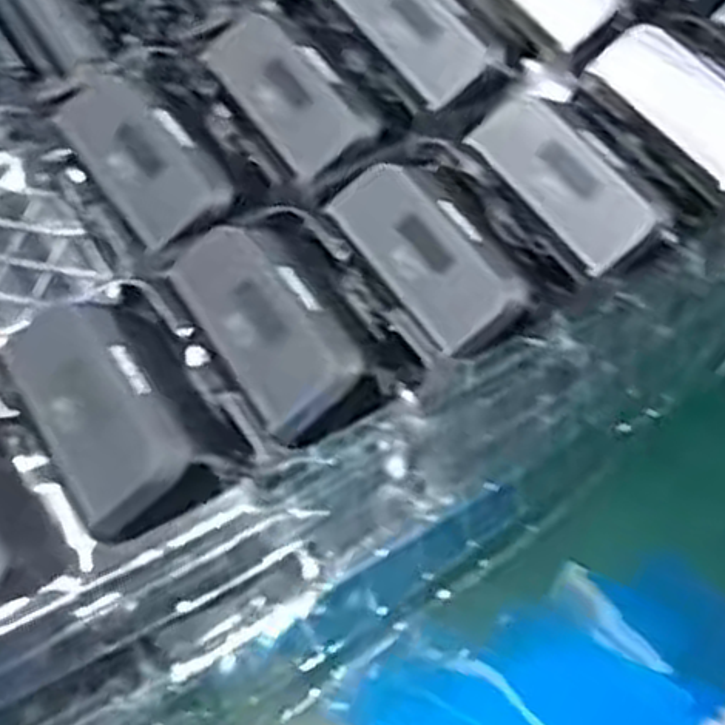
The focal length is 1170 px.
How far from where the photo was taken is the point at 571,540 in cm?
44.1

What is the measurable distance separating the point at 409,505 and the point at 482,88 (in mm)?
159

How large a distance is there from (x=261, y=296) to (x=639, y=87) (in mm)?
165

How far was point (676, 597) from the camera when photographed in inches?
16.82

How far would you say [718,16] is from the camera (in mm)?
450

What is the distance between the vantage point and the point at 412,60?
439mm

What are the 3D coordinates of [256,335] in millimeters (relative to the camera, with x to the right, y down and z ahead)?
(-32, -8, 362)

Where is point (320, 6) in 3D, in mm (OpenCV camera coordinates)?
(-16, -139, 461)

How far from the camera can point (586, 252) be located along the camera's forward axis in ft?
1.250

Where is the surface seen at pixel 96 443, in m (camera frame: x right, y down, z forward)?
(-0.076, 0.023, 0.337)

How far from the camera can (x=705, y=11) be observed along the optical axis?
0.453 meters

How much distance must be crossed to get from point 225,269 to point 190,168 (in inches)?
1.83

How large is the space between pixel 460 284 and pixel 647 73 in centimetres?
12.3

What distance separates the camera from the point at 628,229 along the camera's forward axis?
1.239 feet

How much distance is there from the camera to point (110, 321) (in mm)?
371

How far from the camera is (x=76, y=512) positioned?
0.329 m
